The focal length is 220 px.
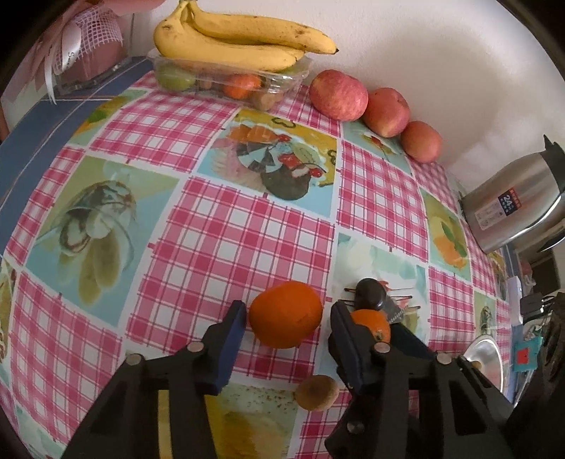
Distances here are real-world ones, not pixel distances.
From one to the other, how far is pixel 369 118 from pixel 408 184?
11.2cm

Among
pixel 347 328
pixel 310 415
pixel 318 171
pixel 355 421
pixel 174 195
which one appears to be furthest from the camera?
pixel 318 171

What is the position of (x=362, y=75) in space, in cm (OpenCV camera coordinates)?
(11.8, -26.6, 23.9)

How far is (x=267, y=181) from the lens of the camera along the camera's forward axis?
0.554ft

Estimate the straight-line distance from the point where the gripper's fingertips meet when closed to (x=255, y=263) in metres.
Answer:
0.034

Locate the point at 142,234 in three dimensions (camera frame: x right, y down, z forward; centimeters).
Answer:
(-9.8, -0.9, 12.3)

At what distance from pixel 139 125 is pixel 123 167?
55 millimetres

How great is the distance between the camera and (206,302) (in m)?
0.123

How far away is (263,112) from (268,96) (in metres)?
0.020

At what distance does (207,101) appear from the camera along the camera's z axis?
190 mm

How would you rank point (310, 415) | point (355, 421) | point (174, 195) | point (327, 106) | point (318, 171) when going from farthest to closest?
point (327, 106), point (318, 171), point (174, 195), point (310, 415), point (355, 421)

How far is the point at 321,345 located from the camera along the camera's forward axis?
0.448 ft

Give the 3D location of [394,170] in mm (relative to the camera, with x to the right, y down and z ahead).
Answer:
(140, -102, 243)

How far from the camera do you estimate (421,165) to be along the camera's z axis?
293 mm

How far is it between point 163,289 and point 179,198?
6.6cm

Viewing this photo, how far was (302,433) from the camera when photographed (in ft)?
0.350

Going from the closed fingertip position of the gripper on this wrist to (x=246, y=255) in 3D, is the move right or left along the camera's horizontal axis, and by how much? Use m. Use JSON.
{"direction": "left", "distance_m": 0.026}

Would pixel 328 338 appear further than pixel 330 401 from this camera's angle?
Yes

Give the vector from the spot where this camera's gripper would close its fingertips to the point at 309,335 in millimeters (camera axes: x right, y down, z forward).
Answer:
(16, 24, 6)

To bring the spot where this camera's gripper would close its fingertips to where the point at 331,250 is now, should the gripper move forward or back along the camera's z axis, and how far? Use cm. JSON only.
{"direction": "forward", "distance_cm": 3.5}

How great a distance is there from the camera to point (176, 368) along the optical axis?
0.062 meters

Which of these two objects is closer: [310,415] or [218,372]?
[218,372]

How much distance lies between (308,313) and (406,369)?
0.185 ft

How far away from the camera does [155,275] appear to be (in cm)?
11.8

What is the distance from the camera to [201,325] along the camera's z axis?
4.61 inches

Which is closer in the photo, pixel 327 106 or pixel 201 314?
pixel 201 314

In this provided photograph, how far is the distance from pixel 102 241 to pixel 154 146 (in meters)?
0.092
